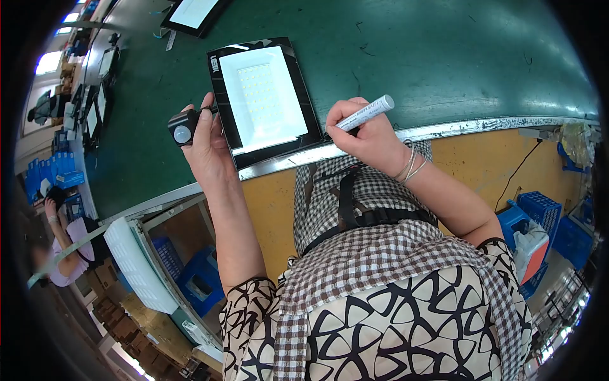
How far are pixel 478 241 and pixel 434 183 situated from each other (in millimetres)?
120

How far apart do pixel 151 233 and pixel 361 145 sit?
2.15 meters

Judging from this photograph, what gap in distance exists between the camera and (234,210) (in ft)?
0.83

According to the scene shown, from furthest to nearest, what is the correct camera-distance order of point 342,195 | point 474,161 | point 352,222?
point 474,161 → point 342,195 → point 352,222

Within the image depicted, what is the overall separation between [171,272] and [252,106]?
210.7 centimetres

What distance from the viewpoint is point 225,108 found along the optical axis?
8.69 inches

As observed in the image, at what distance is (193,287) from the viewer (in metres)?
1.07

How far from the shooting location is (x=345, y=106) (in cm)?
21.1

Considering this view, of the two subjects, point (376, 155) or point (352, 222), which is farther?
point (352, 222)

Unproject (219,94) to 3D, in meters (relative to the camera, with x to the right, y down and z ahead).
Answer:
(-0.120, -0.126, 0.213)

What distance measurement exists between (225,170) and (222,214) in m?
0.06

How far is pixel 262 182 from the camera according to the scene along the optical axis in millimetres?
1183

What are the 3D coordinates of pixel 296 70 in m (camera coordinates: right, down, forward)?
(-0.022, -0.178, 0.250)

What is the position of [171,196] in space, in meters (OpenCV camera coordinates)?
(-0.343, 0.014, 0.389)

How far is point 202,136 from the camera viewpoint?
201mm

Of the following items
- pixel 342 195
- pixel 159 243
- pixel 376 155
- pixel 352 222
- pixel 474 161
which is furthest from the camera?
pixel 159 243

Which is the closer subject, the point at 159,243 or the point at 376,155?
the point at 376,155

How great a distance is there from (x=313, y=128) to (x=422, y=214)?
0.728ft

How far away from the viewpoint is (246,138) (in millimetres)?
242

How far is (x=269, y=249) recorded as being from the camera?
1.34 metres

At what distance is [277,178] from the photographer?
115.0 cm

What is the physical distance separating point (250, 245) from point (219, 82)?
243mm
